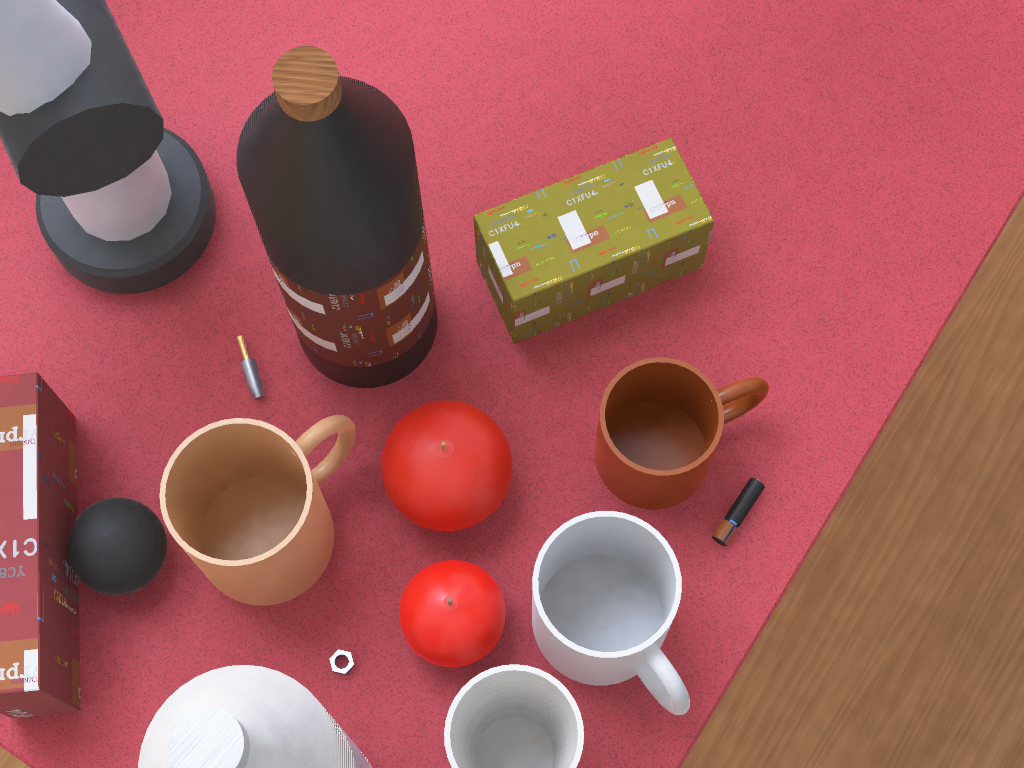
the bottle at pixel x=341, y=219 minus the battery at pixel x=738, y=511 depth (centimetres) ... -18.8
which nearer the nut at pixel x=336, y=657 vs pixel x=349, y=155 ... pixel x=349, y=155
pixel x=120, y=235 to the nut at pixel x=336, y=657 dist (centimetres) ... 28.9
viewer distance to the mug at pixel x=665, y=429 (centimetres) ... 101.1
